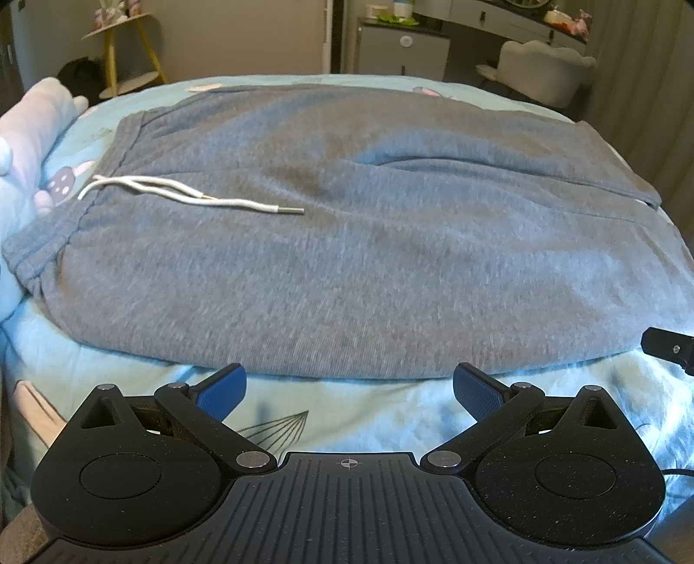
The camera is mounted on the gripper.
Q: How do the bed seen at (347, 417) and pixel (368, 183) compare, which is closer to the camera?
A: Closer: the bed seen at (347, 417)
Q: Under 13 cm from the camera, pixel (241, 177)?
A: No
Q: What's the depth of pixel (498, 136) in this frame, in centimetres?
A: The camera is 39.2 cm from pixel (498, 136).
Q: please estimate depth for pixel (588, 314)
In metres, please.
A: 0.215 m, roughly.
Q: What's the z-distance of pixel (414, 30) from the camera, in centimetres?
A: Approximately 104.7 cm.
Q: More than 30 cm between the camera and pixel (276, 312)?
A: No
